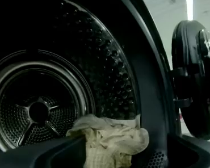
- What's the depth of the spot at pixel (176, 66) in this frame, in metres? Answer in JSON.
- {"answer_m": 0.142}
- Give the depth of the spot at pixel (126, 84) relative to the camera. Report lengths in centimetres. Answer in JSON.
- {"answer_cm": 34.0}
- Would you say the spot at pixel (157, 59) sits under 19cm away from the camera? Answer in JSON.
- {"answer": true}
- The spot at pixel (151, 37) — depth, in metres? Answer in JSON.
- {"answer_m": 0.133}
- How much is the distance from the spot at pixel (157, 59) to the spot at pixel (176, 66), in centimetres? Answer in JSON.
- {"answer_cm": 5.8}
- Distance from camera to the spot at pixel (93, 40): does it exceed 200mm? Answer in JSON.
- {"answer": true}
